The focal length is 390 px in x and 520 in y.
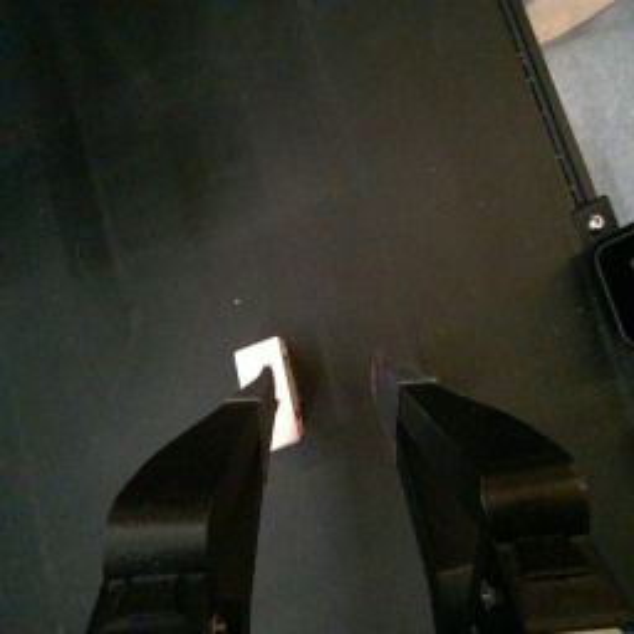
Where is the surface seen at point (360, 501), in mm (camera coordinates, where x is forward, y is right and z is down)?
(199, 22, 70)

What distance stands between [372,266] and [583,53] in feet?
0.47

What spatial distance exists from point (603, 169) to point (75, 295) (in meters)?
0.29

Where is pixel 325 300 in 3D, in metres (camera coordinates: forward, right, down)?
(0.206, 0.004, -0.008)

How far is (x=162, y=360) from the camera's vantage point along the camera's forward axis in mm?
208

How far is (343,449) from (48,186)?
19.7cm

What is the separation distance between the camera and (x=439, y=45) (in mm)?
211

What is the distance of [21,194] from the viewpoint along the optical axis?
217 millimetres

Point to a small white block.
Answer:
(283, 399)

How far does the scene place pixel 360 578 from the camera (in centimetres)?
19.7

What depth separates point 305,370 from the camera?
204 millimetres

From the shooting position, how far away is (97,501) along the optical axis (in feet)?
0.67

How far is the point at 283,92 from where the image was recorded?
214 mm

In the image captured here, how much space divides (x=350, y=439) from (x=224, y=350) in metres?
0.07

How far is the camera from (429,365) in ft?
0.66
